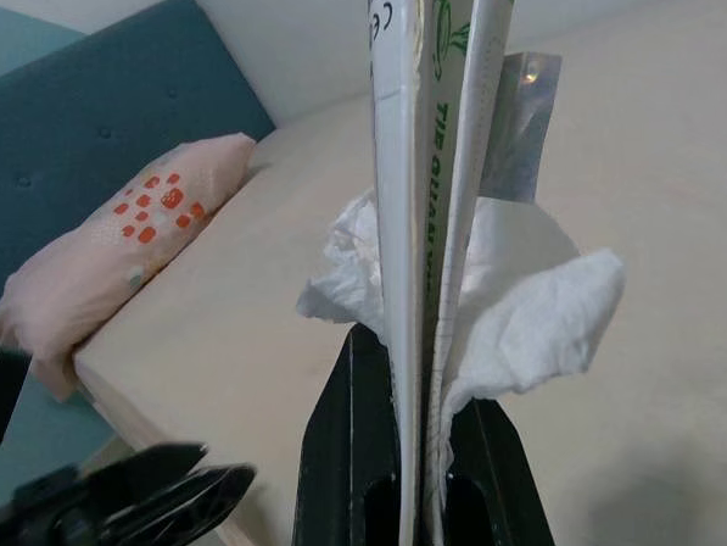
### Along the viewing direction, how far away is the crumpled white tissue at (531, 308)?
The crumpled white tissue at (531, 308) appears at a camera distance of 79 millimetres.

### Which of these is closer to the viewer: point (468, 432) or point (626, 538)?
Between point (468, 432) and point (626, 538), the lens is nearest to point (468, 432).

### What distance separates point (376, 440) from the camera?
The range from the camera to point (376, 440) is 67 millimetres.

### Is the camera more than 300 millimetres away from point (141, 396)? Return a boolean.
true

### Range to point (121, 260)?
The estimated depth of point (121, 260) from the camera is 912 millimetres.

